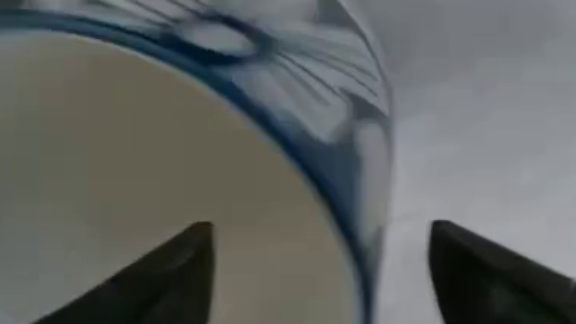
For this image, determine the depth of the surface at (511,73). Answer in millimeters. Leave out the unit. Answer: 147
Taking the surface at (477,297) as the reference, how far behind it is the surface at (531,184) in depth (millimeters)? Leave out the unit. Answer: 76
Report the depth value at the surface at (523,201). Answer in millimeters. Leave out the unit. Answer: 168
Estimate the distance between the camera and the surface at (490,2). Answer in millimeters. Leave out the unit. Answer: 139
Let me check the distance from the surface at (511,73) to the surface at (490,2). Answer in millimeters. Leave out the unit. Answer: 23
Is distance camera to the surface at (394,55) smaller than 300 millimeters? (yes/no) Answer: yes
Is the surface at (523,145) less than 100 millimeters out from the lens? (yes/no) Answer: no
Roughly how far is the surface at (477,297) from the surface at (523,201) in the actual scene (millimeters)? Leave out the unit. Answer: 93
